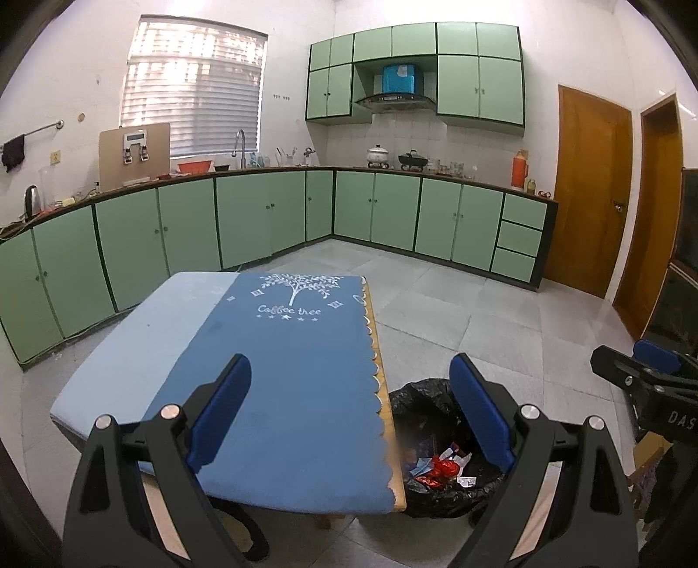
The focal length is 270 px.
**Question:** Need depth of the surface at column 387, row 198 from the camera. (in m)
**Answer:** 2.42 meters

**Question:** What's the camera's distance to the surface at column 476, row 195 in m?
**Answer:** 1.96 meters

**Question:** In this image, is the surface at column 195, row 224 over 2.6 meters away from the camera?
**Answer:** no

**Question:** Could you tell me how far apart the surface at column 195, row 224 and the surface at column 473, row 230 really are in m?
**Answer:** 2.15 meters

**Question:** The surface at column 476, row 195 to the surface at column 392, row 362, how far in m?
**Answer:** 1.59 meters

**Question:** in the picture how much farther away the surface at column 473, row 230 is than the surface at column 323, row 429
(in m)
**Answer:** 1.79 meters

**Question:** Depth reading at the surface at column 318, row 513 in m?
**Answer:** 0.19 meters

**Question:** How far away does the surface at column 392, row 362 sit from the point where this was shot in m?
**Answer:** 1.16 meters

